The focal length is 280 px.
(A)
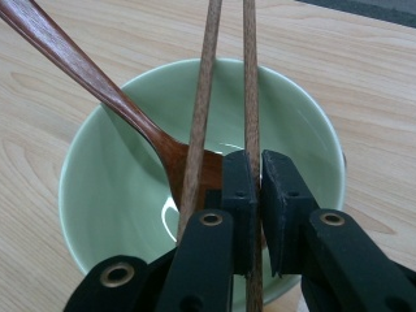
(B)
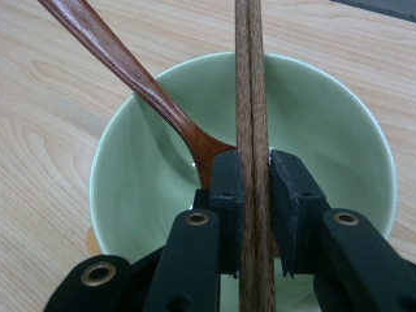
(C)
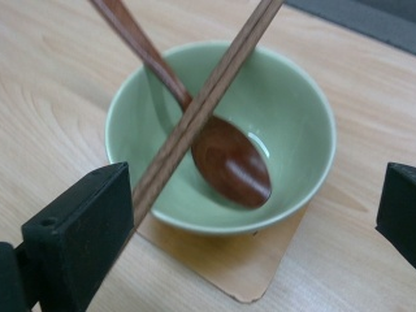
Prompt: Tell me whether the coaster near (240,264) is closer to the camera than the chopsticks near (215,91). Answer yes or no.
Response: No

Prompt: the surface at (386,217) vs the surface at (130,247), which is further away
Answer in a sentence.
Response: Given the surface at (386,217) and the surface at (130,247), the farther one from the lens is the surface at (130,247).

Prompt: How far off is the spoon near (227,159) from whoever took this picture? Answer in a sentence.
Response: Seen from the camera, the spoon near (227,159) lies at a depth of 177 millimetres.

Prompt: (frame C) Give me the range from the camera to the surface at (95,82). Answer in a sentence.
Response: The camera sees the surface at (95,82) at a depth of 256 millimetres.

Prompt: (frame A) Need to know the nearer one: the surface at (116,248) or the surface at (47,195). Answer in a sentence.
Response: Between the surface at (116,248) and the surface at (47,195), the one that comes first in depth is the surface at (116,248).

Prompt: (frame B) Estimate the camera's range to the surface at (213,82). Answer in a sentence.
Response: The z-distance from the camera to the surface at (213,82) is 150 millimetres.

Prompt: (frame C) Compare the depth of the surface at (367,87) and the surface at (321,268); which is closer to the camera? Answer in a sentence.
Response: Between the surface at (321,268) and the surface at (367,87), the nearer to the camera turns out to be the surface at (321,268).

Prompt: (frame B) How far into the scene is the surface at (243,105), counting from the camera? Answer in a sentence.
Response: From the look of it, the surface at (243,105) is 100 millimetres from the camera.

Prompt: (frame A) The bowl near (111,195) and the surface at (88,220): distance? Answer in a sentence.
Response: The straight-line distance between the bowl near (111,195) and the surface at (88,220) is 24 millimetres.

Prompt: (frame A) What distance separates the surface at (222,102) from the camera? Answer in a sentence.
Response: From the lens, the surface at (222,102) is about 164 millimetres away.

